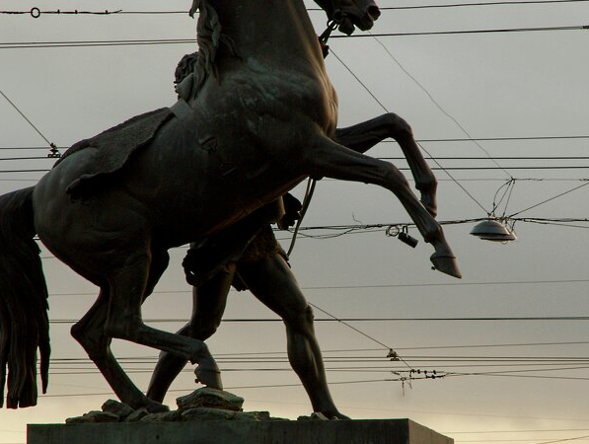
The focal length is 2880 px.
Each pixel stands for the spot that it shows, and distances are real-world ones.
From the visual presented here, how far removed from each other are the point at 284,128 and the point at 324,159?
259 mm

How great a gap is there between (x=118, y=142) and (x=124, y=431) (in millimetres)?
1604

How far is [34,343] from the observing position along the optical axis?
578 inches

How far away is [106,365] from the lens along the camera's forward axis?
46.3 feet

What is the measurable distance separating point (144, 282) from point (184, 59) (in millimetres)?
1308

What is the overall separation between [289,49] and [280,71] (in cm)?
18

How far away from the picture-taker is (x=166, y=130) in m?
14.1

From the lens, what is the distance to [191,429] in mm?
13202

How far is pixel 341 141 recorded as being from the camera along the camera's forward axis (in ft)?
45.8

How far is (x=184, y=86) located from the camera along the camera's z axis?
14323mm

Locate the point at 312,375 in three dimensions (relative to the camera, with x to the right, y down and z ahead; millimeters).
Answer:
(87, 751, 14076)

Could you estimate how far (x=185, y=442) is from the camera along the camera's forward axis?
13.2 meters

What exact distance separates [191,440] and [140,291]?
117cm

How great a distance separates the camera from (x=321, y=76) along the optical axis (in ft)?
45.6

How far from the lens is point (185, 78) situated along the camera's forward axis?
14485 millimetres

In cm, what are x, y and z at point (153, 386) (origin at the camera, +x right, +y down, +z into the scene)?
(-71, 83, 1457)

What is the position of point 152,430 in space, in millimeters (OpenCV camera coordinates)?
(-656, 964, 13284)

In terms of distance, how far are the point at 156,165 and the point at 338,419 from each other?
1.71 metres
